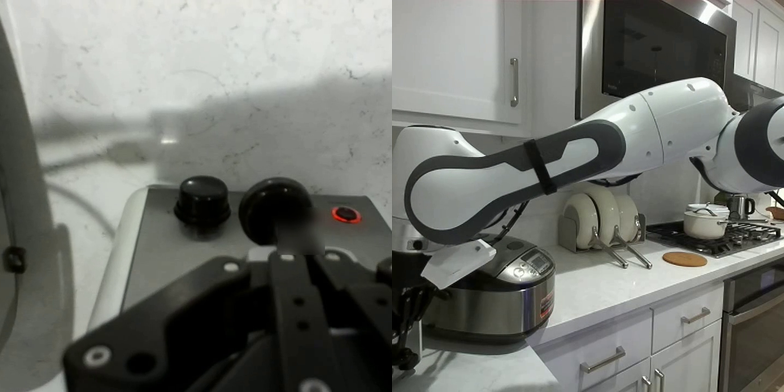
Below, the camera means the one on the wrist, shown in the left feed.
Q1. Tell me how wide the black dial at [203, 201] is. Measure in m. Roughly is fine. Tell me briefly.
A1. The black dial at [203, 201]: about 0.03m.

